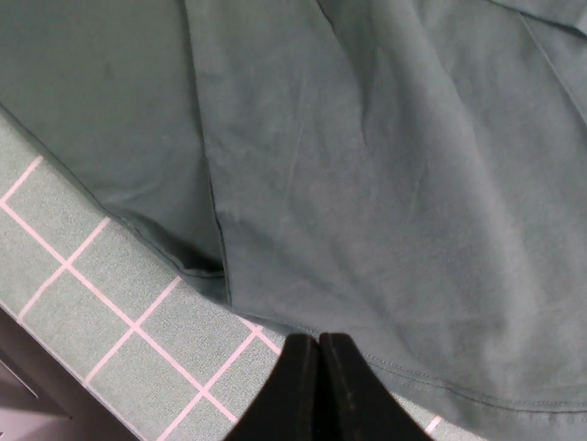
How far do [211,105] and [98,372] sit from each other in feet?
0.48

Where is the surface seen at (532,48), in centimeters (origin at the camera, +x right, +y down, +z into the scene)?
(11.8, -8.5, 27.6)

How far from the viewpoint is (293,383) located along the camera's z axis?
3.59 inches

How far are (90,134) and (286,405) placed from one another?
0.785 ft

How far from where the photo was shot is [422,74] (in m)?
0.28

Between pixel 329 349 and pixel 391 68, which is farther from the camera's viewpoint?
pixel 391 68

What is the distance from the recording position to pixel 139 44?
0.29m

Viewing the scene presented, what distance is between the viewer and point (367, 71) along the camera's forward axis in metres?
0.28

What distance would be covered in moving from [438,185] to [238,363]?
13.4cm

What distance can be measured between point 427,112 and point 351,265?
0.277 ft

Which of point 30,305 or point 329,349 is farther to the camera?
point 30,305

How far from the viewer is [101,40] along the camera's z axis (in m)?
0.29

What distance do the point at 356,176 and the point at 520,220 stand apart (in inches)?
3.29

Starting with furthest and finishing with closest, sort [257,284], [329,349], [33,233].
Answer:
[33,233], [257,284], [329,349]

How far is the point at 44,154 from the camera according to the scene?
29.0 centimetres

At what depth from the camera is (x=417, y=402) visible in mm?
273

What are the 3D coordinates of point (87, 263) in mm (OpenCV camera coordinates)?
(-106, 22, 287)

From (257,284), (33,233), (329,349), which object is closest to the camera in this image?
(329,349)

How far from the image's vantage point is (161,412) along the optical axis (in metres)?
0.28

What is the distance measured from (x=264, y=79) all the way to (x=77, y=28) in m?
0.10

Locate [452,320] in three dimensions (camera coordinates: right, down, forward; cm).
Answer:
(7.9, 5.0, 27.4)

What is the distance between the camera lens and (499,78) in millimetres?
277
